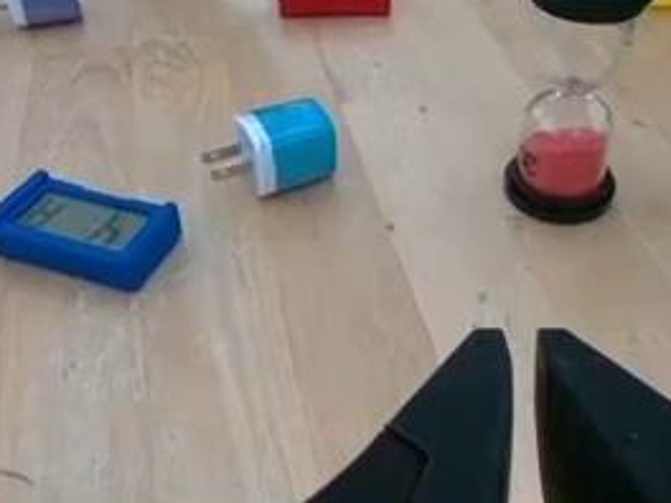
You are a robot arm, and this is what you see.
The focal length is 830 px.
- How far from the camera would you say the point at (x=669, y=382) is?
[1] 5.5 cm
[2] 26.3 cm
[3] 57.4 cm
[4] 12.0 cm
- 2
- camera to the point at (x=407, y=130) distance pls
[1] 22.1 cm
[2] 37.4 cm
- 2
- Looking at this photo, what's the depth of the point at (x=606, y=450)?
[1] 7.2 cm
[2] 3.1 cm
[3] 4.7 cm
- 1
